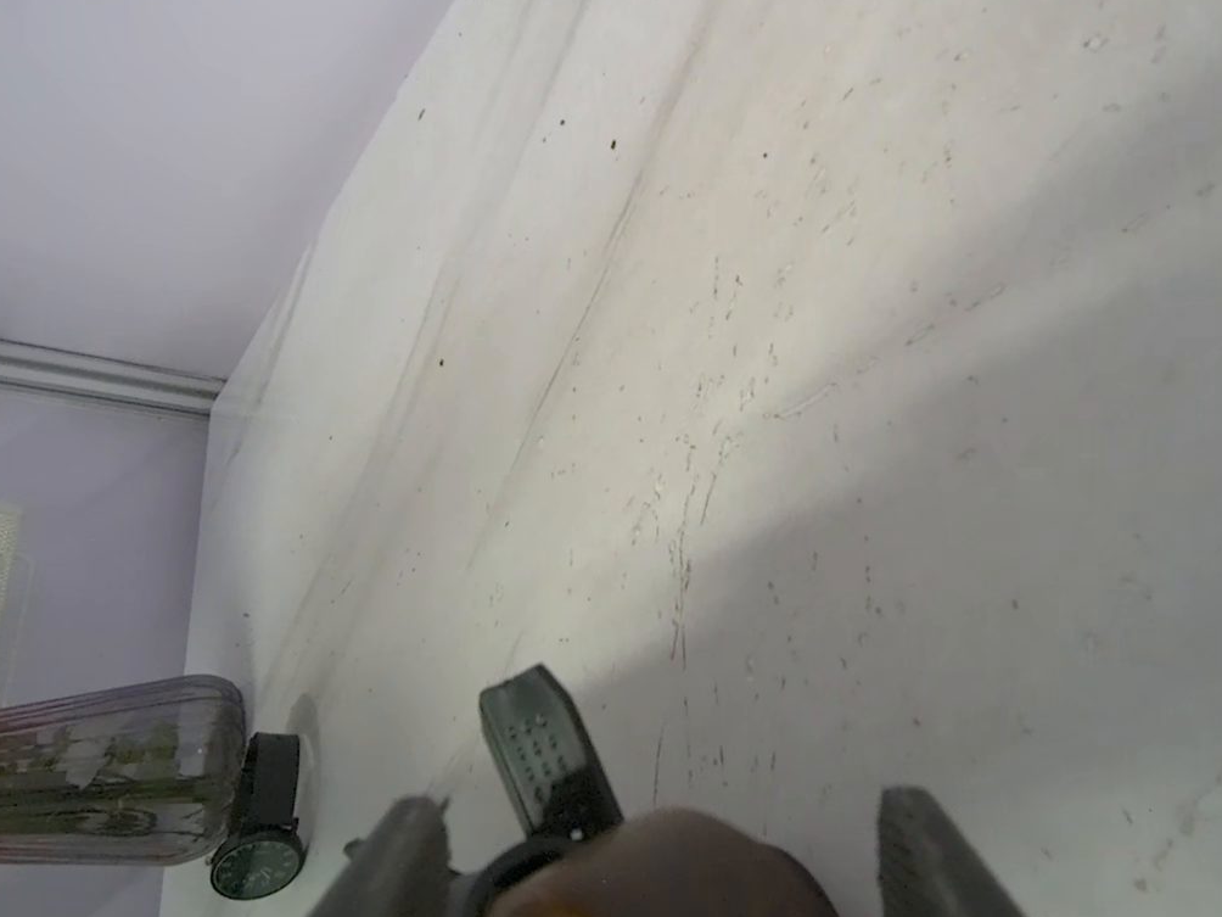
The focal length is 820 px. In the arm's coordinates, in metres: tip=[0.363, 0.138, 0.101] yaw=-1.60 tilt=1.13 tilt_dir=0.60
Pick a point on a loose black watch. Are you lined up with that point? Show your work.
Loose black watch: at (257, 856)
Spot straight below the gripper: (1040, 789)
Offset right in the picture ≈ -0.386 m
Offset up in the picture ≈ -0.054 m
Picture right, in the arm's axes = (cos(yaw), sin(yaw)) = (cos(-1.60), sin(-1.60)) = (-0.029, -1.000)
Picture up, in the arm's axes = (-sin(yaw), cos(yaw)) = (1.000, -0.029)
Move = offset right * picture right + offset up * picture up = -0.386 * (-0.029, -1.000) + (-0.054) * (1.000, -0.029) = (-0.043, 0.388) m
New position = tip + move = (0.363, 0.138) + (-0.043, 0.388) = (0.320, 0.526) m
Distance to move = sqrt((-0.043)^2 + 0.388^2) = 0.390 m
Lined up (within 0.02 m)? 0.390 >= 0.02, so no
